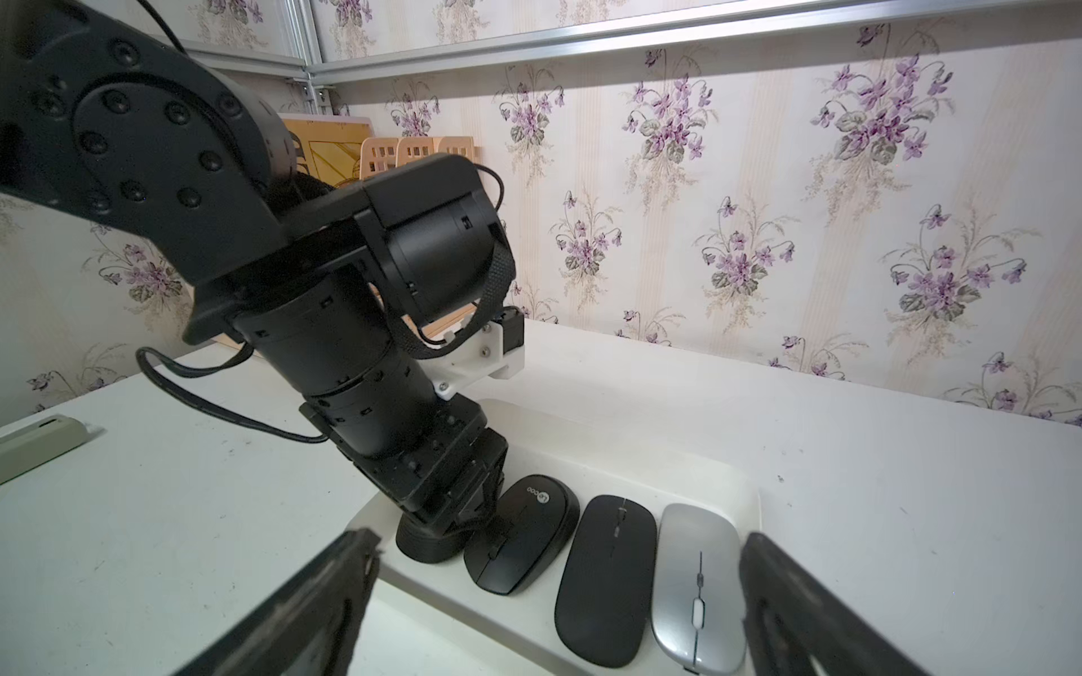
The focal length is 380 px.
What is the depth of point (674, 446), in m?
0.397
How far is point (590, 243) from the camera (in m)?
0.640
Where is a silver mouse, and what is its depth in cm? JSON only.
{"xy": [696, 606], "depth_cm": 24.3}
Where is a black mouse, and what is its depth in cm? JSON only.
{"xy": [603, 599], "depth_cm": 24.6}
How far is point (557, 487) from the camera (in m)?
0.312
